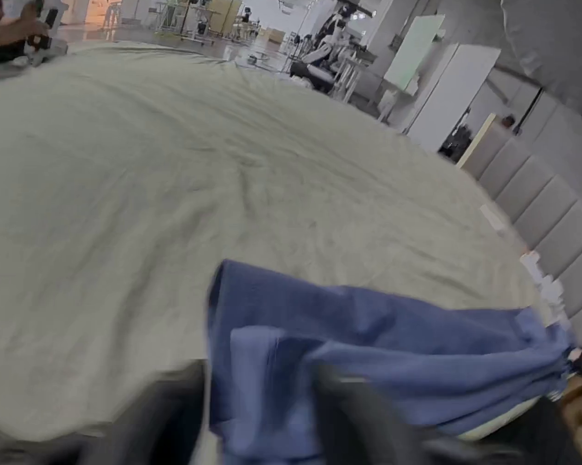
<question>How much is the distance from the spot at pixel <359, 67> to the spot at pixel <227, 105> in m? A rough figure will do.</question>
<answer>4.08</answer>
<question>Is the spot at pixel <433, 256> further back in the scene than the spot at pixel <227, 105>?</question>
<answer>no</answer>
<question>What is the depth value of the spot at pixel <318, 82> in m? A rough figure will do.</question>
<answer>3.57</answer>
